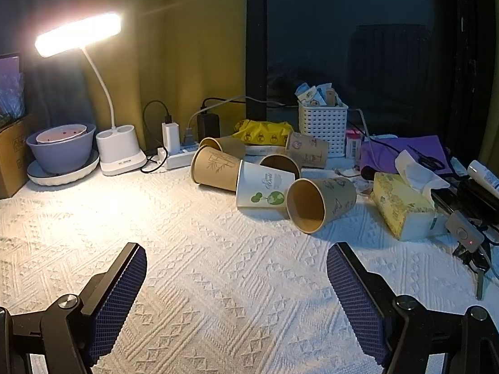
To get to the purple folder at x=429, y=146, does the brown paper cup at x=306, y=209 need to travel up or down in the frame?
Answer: up
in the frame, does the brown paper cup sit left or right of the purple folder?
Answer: left
